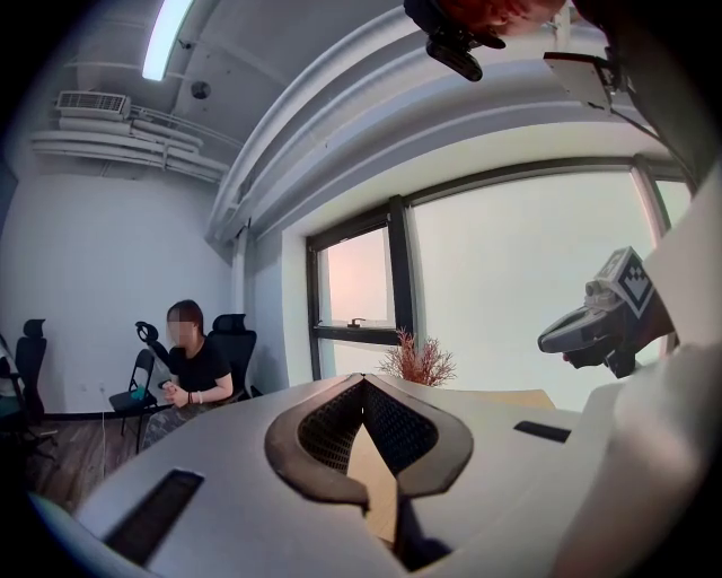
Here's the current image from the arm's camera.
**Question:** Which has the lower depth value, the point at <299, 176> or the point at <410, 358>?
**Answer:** point at <410, 358>

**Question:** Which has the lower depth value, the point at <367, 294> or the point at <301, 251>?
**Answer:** point at <367, 294>

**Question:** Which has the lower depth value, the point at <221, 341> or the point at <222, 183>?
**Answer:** point at <221, 341>

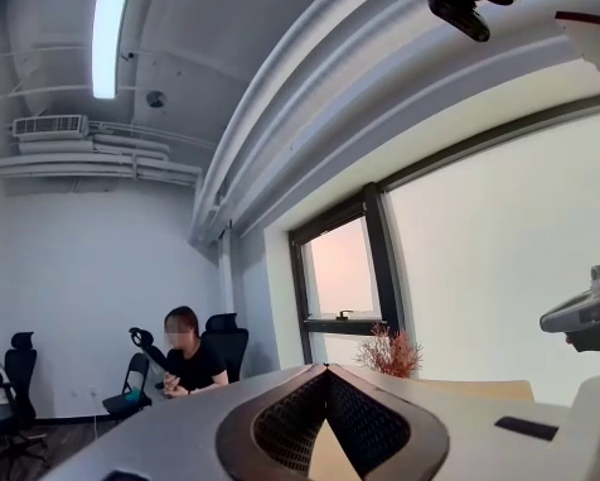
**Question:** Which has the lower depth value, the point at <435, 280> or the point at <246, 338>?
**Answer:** point at <435, 280>

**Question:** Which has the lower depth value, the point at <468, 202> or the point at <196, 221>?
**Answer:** point at <468, 202>

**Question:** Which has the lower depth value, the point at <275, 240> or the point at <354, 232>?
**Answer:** point at <354, 232>

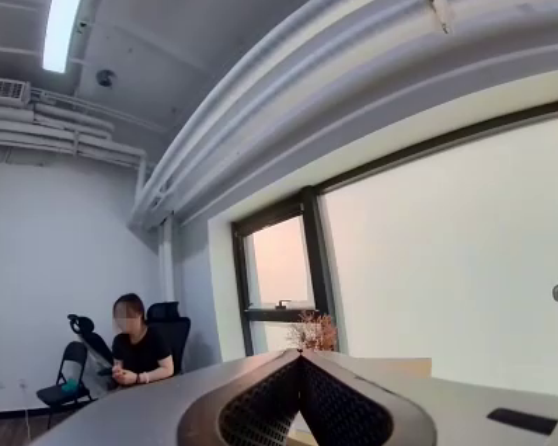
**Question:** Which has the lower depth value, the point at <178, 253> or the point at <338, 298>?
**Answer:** point at <338, 298>

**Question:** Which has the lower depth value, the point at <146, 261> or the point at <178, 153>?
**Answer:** point at <178, 153>

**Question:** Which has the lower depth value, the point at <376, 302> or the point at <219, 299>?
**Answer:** point at <376, 302>

